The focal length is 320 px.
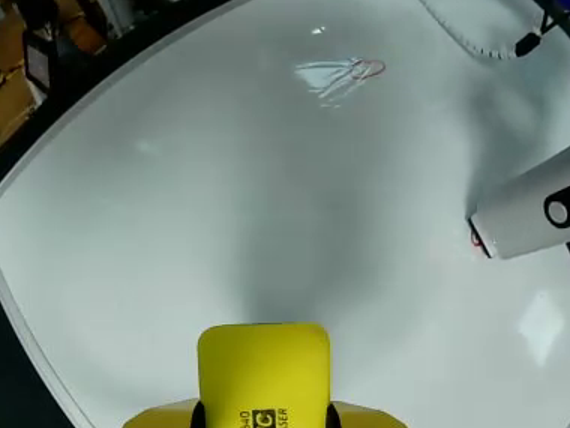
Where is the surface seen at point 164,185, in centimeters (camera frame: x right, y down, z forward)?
(-8.7, -2.3, 22.0)

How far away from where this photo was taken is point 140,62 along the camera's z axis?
25.2cm

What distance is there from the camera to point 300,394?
9.3cm

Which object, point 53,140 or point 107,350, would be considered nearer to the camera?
point 107,350

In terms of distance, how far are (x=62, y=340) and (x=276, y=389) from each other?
7.69 inches

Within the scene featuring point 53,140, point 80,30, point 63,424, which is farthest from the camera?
point 80,30

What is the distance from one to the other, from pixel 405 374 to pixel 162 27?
37.9 cm

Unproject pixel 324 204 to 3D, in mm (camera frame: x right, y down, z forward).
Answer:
(28, -7, 220)

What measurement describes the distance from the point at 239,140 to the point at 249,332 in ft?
0.532

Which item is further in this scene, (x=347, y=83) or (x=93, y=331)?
(x=347, y=83)

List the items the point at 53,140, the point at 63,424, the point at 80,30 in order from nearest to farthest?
the point at 63,424 < the point at 53,140 < the point at 80,30

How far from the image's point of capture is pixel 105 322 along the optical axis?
0.627 ft

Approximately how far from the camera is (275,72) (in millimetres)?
249

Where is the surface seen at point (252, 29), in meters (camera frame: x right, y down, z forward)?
(-0.027, -0.178, 0.264)

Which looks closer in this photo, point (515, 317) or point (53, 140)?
point (515, 317)

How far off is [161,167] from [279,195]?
0.091m

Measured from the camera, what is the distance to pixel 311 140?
0.233 metres

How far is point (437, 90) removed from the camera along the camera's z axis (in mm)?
254

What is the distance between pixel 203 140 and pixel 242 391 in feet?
0.608

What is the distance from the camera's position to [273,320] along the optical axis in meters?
0.198

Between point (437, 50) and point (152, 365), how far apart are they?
1.253 ft

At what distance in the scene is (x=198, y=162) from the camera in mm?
225

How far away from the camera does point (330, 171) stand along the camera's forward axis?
22.6 centimetres
